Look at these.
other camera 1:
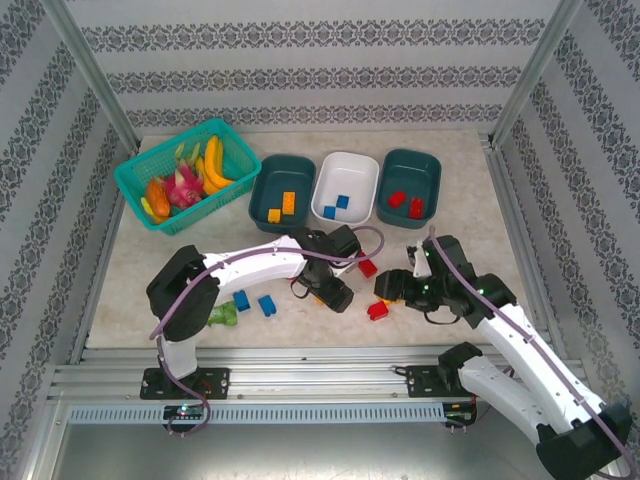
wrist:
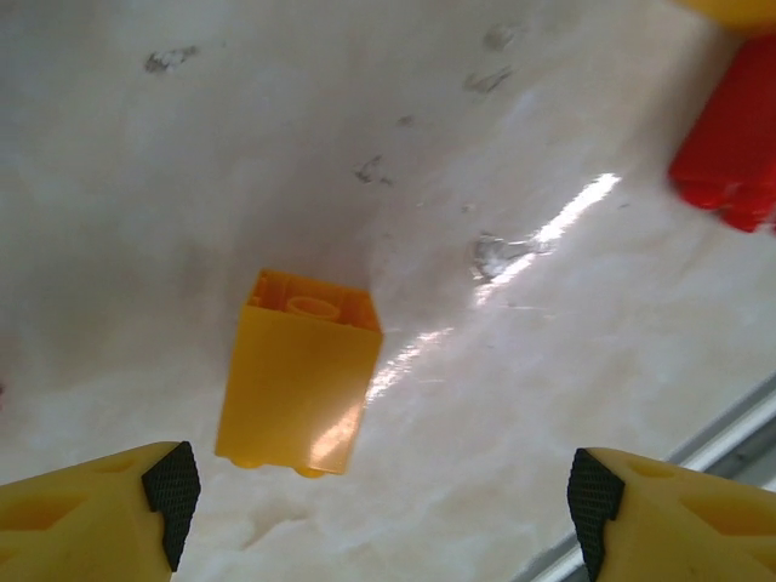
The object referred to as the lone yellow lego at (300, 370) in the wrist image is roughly 4.8 cm long.
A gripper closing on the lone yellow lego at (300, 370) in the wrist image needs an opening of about 3.1 cm.
